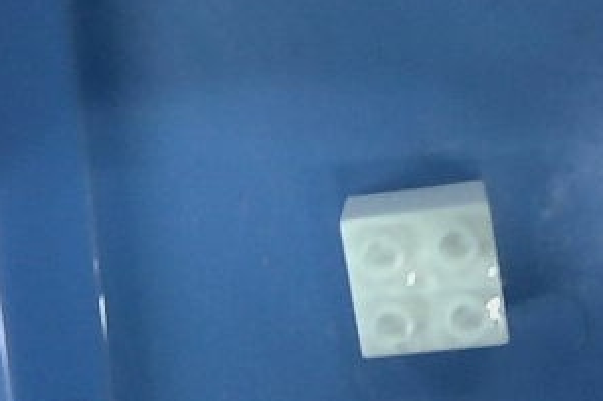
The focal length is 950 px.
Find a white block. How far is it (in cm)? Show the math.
Pixel: (417, 246)
Opposite edges: (413, 191), (433, 350)
Size in pixels = √((433 − 413)² + (350 − 191)²) = 160 px
Physical size ≈ 3.4 cm
Depth = focal length × physical size ÷ size in pixels = 950 × 3.4 ÷ 160 = 20.2 cm
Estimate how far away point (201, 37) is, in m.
0.21
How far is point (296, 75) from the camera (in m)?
0.21
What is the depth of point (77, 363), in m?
0.23
